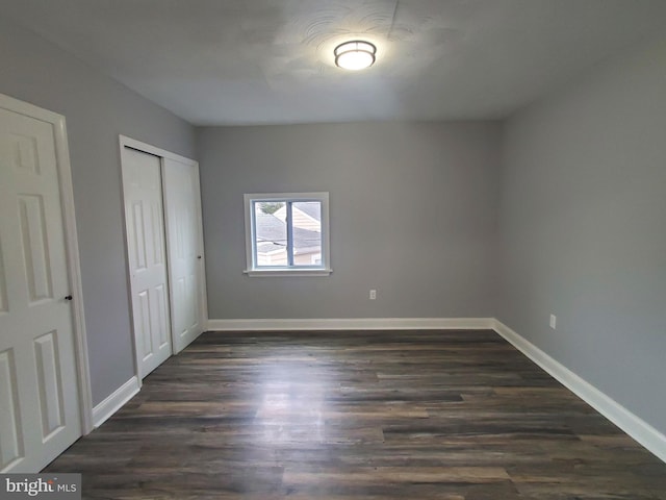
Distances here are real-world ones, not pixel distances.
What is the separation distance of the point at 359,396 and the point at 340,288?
5.31 ft

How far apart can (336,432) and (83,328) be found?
5.95 feet

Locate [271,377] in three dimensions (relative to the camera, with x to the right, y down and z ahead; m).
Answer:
(-0.56, 1.15, 2.86)

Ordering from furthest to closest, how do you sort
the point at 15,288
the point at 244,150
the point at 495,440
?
the point at 244,150 > the point at 495,440 > the point at 15,288

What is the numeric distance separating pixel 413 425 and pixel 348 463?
57 cm

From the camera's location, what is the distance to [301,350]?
3422 mm

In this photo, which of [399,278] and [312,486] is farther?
[399,278]

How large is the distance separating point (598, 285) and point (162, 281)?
3.73 m

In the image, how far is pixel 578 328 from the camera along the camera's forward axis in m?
2.54

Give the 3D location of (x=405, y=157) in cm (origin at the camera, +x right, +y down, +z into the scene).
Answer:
(87, -110, 380)

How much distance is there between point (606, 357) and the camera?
2279 mm

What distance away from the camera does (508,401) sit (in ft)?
8.02

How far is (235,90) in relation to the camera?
8.70 feet

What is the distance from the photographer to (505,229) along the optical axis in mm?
3684

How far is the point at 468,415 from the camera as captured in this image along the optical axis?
2.29m

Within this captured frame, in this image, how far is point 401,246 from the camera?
12.8 ft

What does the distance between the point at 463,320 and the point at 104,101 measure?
4.19 metres

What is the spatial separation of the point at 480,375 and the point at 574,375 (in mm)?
705

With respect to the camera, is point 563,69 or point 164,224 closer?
point 563,69

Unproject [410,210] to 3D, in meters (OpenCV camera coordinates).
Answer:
(0.94, -0.48, 3.87)

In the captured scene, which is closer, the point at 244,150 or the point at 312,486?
the point at 312,486

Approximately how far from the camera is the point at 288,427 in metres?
2.17

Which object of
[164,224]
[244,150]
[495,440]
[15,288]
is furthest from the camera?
[244,150]
